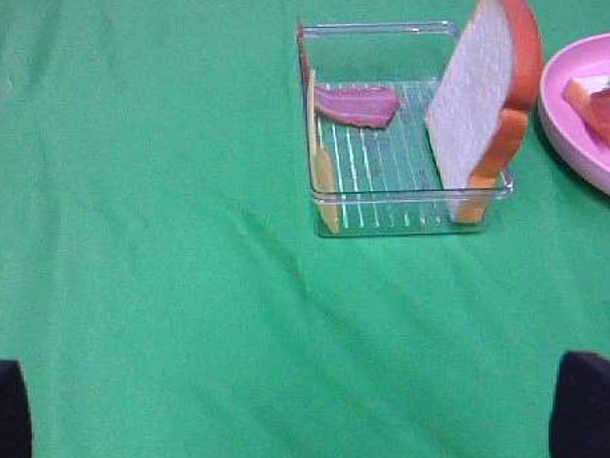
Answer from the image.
Q: Is the fingertip distance to the white bread @ (486,94) shorter than 60 centimeters? Reply YES or NO.
A: YES.
